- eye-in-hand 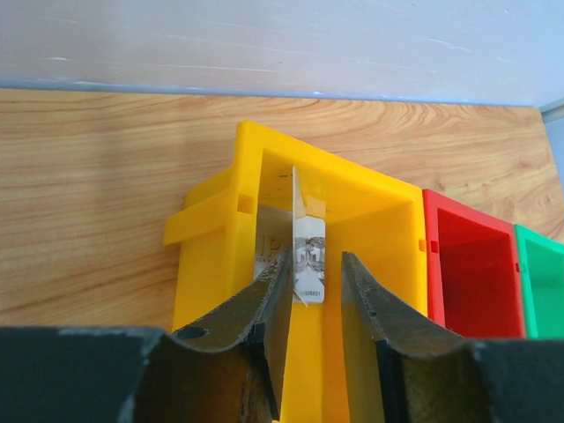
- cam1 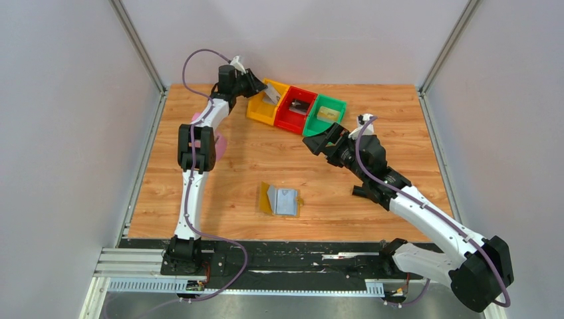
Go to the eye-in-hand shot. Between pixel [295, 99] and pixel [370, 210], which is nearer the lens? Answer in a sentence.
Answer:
Between pixel [295, 99] and pixel [370, 210], the nearer to the camera turns out to be pixel [370, 210].
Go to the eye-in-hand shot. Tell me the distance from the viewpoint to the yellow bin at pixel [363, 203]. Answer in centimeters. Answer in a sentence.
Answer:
The distance between the lens and the yellow bin at pixel [363, 203] is 21.5 centimetres.
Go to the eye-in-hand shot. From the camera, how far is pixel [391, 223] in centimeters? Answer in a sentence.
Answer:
Judging by eye, pixel [391, 223] is 21.5 centimetres from the camera.
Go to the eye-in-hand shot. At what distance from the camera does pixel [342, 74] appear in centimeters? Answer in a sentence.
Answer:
Looking through the camera, pixel [342, 74] is about 26.9 centimetres away.
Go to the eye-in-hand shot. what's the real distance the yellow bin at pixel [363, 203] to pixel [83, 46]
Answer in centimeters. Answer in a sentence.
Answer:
Going straight from the yellow bin at pixel [363, 203] to pixel [83, 46] covers 15.2 centimetres.
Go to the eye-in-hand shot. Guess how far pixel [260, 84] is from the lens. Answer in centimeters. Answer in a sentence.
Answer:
The camera sees pixel [260, 84] at a depth of 24.9 centimetres.
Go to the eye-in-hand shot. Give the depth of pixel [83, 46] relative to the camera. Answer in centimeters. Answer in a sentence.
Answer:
Seen from the camera, pixel [83, 46] lies at a depth of 16.8 centimetres.
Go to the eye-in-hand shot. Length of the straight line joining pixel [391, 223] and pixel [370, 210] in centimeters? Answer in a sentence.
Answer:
A string stretched from pixel [391, 223] to pixel [370, 210] would measure 1.6 centimetres.
